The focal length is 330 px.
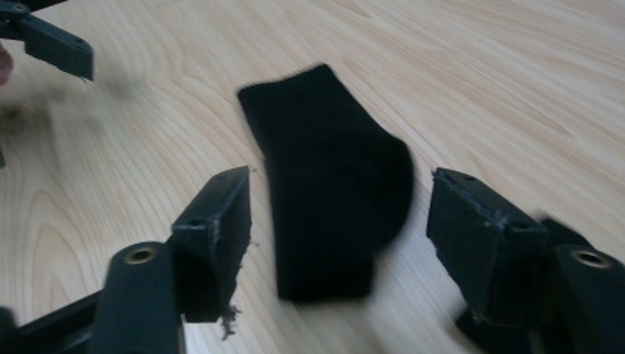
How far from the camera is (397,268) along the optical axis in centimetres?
16.0

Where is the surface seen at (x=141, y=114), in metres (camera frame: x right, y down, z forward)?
(-0.121, -0.044, 0.232)

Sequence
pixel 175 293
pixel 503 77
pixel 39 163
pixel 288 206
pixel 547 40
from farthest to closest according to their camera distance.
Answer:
1. pixel 547 40
2. pixel 503 77
3. pixel 39 163
4. pixel 288 206
5. pixel 175 293

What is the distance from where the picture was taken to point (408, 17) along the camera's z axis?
283 millimetres

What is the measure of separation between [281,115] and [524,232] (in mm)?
174

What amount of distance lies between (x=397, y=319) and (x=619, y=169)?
0.502ft

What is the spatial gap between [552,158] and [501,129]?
32mm

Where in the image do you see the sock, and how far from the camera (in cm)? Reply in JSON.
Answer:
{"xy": [328, 184], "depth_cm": 18.6}

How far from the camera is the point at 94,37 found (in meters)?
0.293

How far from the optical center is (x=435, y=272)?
0.158 metres

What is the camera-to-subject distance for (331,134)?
20.7 centimetres

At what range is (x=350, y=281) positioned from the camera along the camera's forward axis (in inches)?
6.19

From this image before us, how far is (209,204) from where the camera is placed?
0.254 ft

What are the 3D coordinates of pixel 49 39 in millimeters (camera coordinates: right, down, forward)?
(-158, -83, 196)

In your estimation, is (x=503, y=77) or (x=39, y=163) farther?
(x=503, y=77)

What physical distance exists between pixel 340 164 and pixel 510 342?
0.113 metres

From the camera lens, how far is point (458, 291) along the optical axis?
15.2 centimetres

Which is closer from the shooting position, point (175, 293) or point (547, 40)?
point (175, 293)
